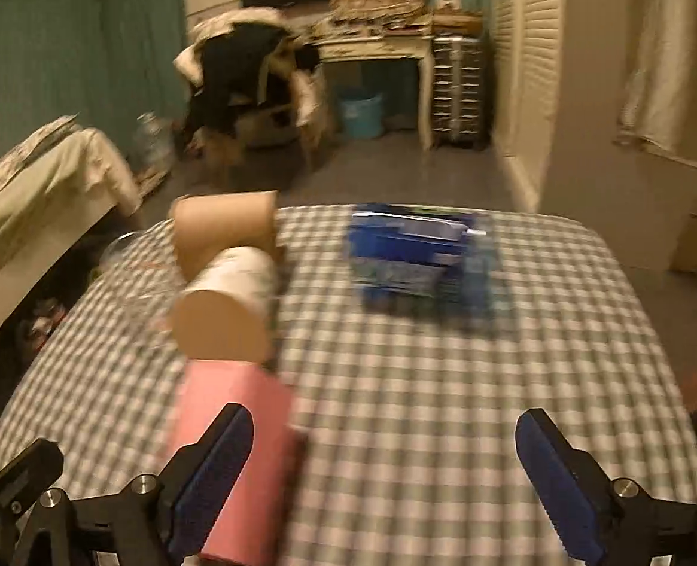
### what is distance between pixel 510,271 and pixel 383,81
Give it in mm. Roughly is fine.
2316

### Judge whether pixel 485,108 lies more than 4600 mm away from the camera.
Nope

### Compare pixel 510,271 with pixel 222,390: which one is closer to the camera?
pixel 222,390

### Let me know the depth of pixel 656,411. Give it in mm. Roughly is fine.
168

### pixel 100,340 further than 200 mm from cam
Yep

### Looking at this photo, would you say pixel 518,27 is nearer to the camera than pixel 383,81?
Yep

